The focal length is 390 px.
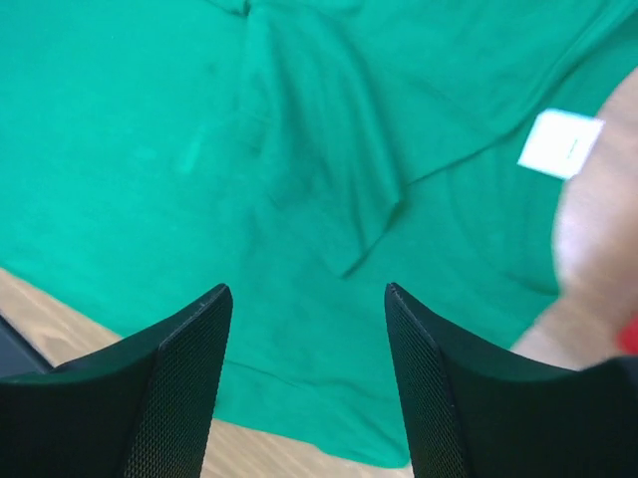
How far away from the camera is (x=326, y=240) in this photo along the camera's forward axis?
268mm

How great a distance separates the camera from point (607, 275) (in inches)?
9.05

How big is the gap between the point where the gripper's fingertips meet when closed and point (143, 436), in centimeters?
7.9

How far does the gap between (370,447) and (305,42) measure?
0.920ft

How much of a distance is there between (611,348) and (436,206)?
0.442 feet

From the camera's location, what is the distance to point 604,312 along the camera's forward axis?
0.23m

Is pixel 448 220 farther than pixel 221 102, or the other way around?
pixel 221 102

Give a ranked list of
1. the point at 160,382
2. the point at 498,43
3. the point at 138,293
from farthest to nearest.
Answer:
1. the point at 138,293
2. the point at 498,43
3. the point at 160,382

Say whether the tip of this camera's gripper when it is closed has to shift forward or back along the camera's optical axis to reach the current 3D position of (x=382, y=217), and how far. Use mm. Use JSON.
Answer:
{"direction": "forward", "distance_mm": 108}

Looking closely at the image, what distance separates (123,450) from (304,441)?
9.61 inches

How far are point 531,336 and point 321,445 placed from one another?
165mm

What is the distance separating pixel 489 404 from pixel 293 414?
10.05 inches

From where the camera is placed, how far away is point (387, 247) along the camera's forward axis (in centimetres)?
25.8

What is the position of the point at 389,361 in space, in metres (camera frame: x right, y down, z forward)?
(0.046, 0.082, 0.265)

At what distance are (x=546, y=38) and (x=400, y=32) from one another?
0.08 meters

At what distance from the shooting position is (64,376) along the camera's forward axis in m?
0.07

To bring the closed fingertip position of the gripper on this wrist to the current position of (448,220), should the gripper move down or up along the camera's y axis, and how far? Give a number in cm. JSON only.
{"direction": "up", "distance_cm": 3.3}

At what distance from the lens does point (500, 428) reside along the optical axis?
5.5 centimetres

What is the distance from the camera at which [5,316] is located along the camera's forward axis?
0.35 metres

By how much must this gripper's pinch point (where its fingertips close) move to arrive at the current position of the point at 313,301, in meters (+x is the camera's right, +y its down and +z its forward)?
(0.000, 0.022, 0.125)

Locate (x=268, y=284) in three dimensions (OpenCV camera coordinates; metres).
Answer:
(-0.038, 0.031, 0.281)

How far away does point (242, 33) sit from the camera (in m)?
0.27

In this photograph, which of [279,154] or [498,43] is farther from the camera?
[279,154]

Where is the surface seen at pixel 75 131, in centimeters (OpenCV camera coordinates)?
(-19.9, -8.8, 31.2)

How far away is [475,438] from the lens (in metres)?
0.06

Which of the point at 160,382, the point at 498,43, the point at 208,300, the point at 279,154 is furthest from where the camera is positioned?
the point at 279,154
